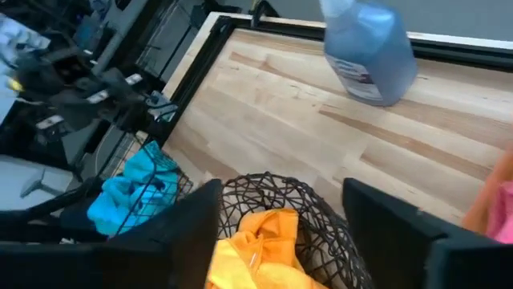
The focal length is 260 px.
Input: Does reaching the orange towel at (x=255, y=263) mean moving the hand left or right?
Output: Left
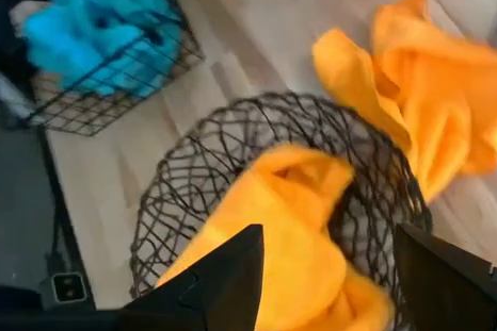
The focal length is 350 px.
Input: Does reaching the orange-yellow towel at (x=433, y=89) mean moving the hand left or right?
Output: Right
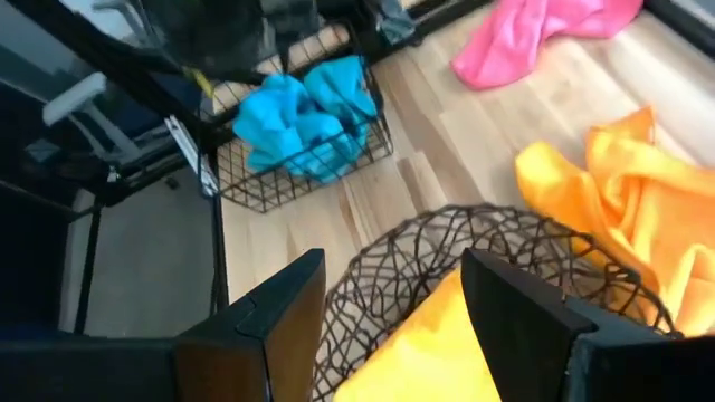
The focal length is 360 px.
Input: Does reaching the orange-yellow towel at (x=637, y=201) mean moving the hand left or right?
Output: Right
